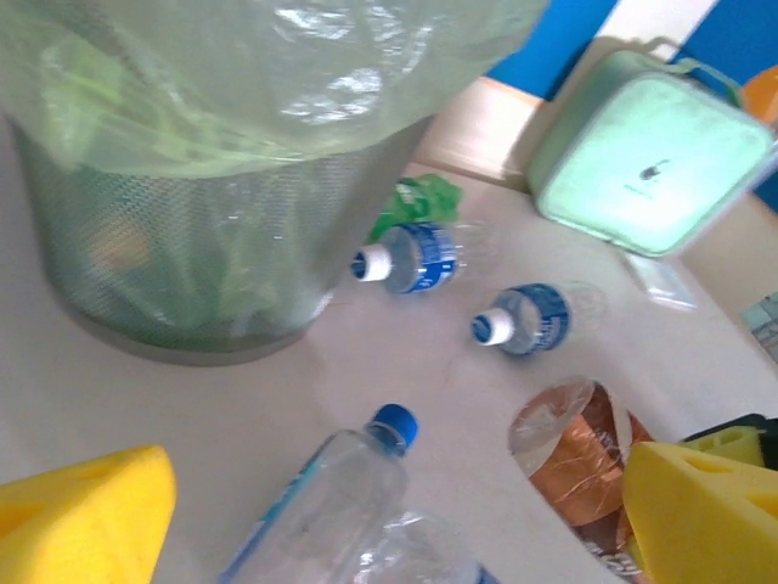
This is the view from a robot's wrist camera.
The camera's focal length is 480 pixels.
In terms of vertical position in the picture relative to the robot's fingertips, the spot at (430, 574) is further down.
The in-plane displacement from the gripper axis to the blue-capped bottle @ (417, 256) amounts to 0.020 m right and 0.080 m down.
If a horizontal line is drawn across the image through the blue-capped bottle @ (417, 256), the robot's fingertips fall below it.
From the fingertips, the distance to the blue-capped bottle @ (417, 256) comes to 0.328 m.
